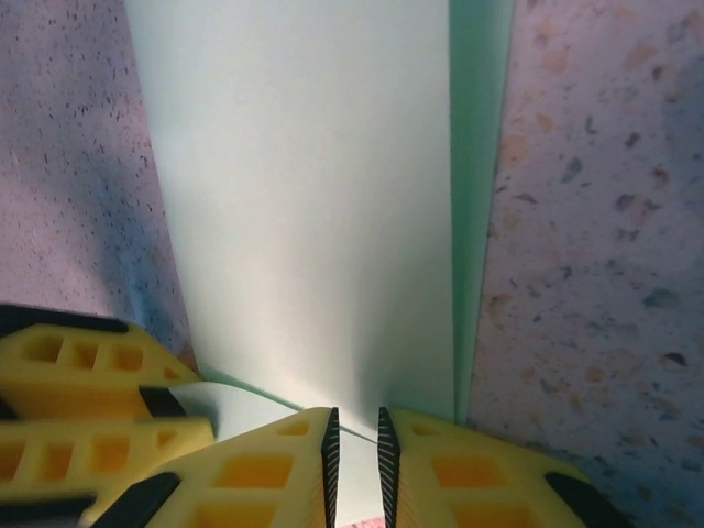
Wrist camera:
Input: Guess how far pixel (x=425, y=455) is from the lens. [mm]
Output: about 67 millimeters
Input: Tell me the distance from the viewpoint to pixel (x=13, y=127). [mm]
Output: about 233 millimeters
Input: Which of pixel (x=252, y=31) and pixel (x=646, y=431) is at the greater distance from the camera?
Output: pixel (x=252, y=31)
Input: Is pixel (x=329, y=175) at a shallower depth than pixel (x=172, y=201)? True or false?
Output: true
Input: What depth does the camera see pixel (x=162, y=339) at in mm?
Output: about 164 millimeters
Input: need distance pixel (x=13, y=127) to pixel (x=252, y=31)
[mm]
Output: about 217 millimeters
